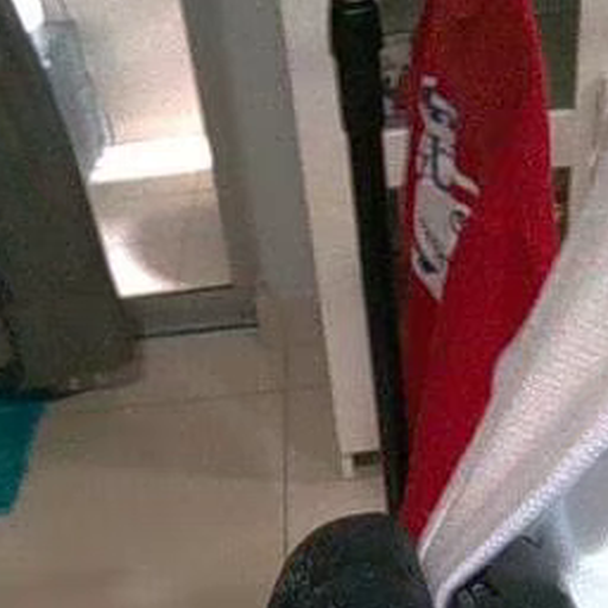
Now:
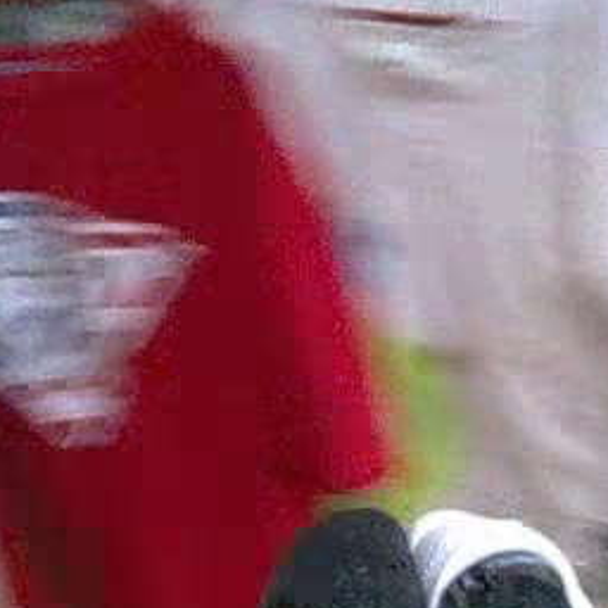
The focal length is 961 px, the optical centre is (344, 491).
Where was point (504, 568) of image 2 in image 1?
on the gripper
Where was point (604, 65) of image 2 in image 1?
out of view
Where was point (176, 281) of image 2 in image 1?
out of view
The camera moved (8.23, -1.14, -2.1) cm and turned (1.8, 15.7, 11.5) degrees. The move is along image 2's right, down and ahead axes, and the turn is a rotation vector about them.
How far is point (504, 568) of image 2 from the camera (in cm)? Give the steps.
Same point in image 1: it moves with the camera, so can't triangulate
Estimated depth ≈ 8.1 cm
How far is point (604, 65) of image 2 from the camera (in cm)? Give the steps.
Same point in image 1: out of view, so can't triangulate
Estimated depth ≈ 56.4 cm
